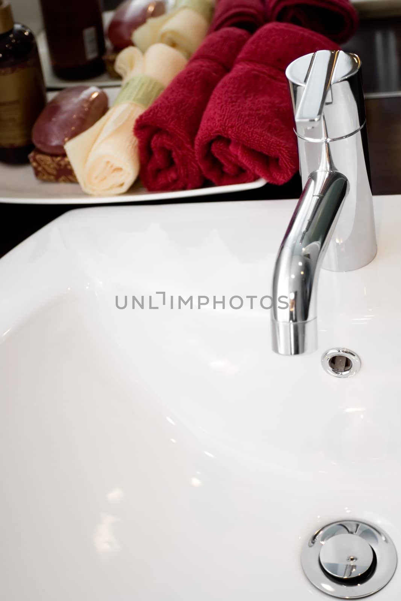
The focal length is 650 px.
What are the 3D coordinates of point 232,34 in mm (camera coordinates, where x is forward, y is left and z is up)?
(739, -36, 303)

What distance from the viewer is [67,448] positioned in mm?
492

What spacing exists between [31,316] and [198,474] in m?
0.18

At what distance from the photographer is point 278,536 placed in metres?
0.48

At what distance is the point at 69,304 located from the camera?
544mm

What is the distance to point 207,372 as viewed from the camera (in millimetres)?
523

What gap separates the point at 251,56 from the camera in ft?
2.20

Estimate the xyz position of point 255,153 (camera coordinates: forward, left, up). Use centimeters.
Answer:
(60, -5, 14)

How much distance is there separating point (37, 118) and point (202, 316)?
1.10 feet

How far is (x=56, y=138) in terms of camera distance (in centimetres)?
67

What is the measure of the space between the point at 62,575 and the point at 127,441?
11cm

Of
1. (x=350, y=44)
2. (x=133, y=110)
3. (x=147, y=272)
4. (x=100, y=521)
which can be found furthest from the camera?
(x=350, y=44)

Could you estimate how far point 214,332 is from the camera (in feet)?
1.72

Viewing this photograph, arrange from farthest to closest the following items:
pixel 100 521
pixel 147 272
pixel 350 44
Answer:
pixel 350 44
pixel 147 272
pixel 100 521

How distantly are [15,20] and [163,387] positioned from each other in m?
0.68

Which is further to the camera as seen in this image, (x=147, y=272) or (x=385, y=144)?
(x=385, y=144)

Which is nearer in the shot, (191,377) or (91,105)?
(191,377)

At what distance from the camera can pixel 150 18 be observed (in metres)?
0.85

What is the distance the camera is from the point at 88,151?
0.66 meters

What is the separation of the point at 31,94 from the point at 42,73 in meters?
0.04

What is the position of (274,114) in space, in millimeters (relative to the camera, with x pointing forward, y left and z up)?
(604, -69, 173)

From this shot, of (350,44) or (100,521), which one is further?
(350,44)

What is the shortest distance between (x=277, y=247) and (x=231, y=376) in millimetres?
119
